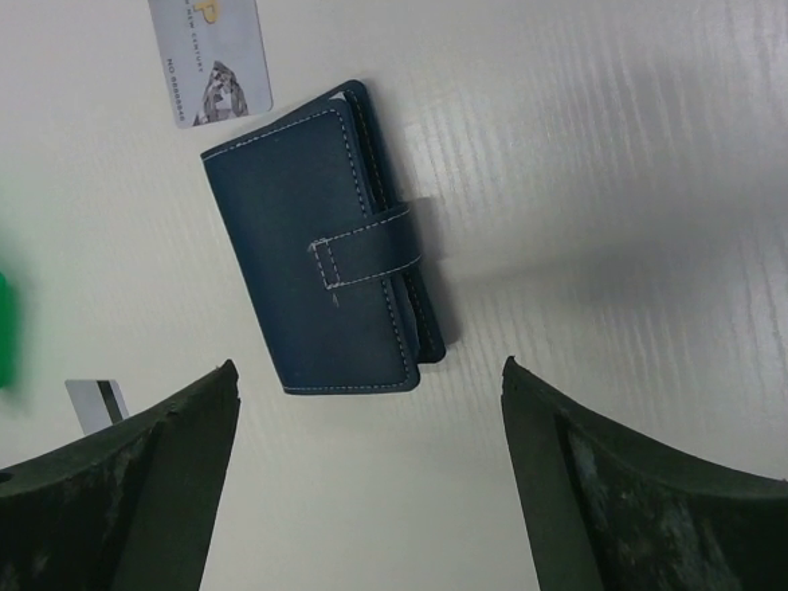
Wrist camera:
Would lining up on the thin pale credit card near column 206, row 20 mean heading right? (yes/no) no
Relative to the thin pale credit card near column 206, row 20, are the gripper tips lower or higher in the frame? lower
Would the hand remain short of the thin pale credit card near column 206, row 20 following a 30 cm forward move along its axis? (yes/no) no
